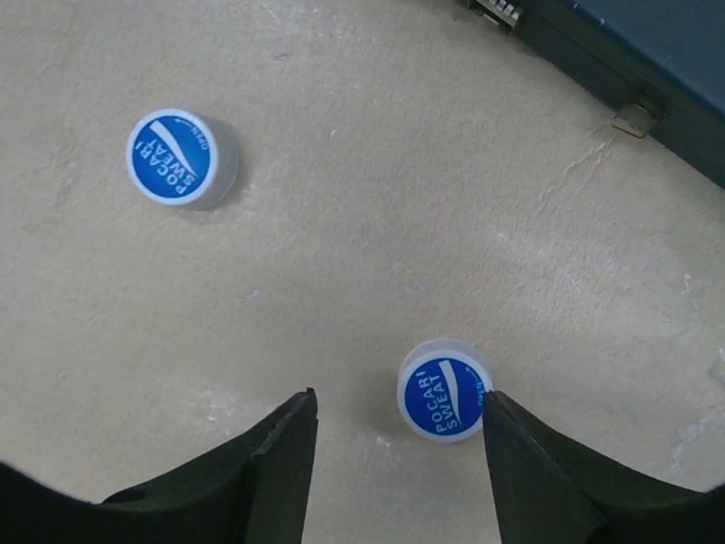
Estimate the distance from the camera to pixel (647, 12).
A. 21 centimetres B. 12 centimetres
B
What is the true 3D distance from the table near (24, 322) to pixel (143, 168)?
A. 7 centimetres B. 4 centimetres C. 32 centimetres D. 15 centimetres
A
How much distance separates the camera from the table near (24, 322)?
A. 19 centimetres B. 91 centimetres C. 9 centimetres D. 42 centimetres
A
Report the depth value at the blue cap near (444, 391).
A. 16 centimetres B. 8 centimetres C. 4 centimetres D. 2 centimetres
A
